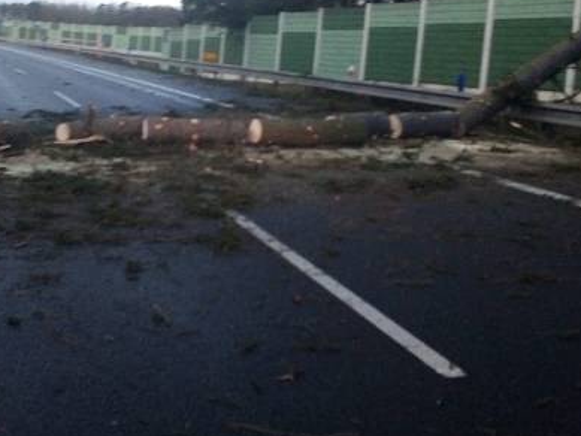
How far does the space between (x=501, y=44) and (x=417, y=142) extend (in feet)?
22.5

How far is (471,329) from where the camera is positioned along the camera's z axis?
16.8ft

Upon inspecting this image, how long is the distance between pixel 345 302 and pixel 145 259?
70.7 inches

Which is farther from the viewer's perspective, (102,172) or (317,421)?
(102,172)

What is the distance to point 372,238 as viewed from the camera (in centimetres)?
739

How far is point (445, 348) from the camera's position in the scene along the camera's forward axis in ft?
15.7

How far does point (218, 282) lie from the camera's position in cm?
600

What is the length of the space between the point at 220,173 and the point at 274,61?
2398cm

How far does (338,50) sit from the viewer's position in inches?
1096

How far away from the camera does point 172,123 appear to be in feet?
39.9

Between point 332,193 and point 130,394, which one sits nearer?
point 130,394

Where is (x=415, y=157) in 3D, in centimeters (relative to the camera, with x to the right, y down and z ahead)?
(174, -85, 1192)

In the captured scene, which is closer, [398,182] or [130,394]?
[130,394]

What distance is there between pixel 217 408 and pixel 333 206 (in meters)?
4.86

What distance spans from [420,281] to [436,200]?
3.10 m

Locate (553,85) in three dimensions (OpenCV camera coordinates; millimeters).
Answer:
(5308, -2678, 17265)

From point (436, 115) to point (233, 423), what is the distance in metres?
10.0

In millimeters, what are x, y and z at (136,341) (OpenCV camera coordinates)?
(-864, 685, 4863)

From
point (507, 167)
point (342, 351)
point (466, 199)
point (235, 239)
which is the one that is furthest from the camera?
point (507, 167)

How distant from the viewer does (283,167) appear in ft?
36.2

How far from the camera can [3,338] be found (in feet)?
15.9

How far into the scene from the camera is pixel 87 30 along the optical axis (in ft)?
246

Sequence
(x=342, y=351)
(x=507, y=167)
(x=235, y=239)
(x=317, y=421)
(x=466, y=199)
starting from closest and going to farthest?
(x=317, y=421)
(x=342, y=351)
(x=235, y=239)
(x=466, y=199)
(x=507, y=167)
